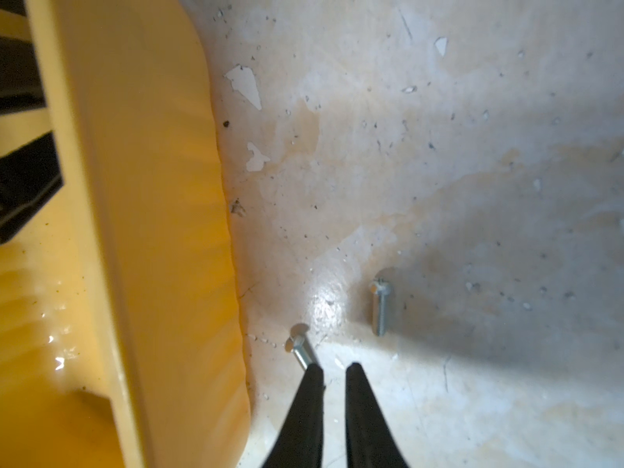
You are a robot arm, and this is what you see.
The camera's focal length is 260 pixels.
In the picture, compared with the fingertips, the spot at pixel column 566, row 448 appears lower.
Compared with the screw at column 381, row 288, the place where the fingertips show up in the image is lower.
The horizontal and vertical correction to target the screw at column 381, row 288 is 25 mm right and 20 mm up.
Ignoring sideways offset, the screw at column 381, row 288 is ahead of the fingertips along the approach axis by 25 mm.
